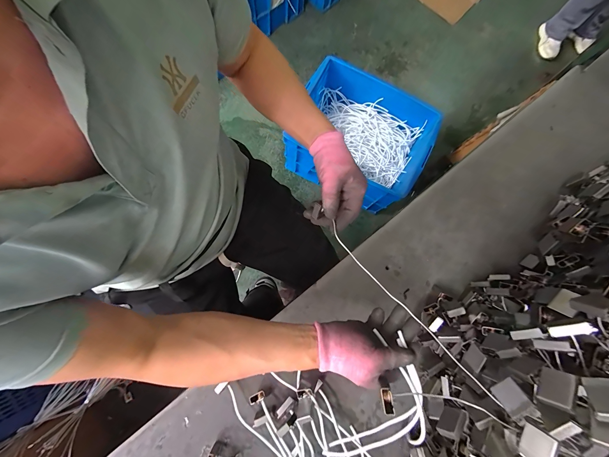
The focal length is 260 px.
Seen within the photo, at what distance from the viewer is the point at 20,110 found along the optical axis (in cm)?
14.2

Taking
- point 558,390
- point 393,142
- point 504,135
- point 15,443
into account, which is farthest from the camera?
point 393,142

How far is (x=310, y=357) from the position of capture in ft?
1.024

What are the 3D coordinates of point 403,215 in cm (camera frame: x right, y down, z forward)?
(19.9, -2.7, 51.6)

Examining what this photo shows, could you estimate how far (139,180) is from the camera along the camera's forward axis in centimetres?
21.8

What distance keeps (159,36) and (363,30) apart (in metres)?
1.669

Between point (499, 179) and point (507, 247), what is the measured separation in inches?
5.78

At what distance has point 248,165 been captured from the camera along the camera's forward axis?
52.7cm

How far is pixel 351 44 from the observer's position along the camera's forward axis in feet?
4.613

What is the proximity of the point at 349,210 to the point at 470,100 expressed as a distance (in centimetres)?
150.1

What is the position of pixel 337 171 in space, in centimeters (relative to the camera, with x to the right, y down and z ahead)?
(4.5, -7.8, 35.1)

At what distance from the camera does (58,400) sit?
913 millimetres

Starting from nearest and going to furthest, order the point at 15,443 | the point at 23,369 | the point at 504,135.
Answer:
the point at 23,369
the point at 504,135
the point at 15,443

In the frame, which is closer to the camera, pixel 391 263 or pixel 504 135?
pixel 391 263

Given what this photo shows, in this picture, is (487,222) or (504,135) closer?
(487,222)

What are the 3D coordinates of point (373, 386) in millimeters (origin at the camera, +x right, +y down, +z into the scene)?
(86, 195, 316)

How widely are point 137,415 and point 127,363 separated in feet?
3.870

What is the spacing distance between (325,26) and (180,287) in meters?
1.555

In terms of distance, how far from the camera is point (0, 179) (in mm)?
146

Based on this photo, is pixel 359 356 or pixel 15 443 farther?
pixel 15 443

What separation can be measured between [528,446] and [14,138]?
0.495 metres

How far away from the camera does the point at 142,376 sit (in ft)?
0.937

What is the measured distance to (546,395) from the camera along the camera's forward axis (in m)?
0.250
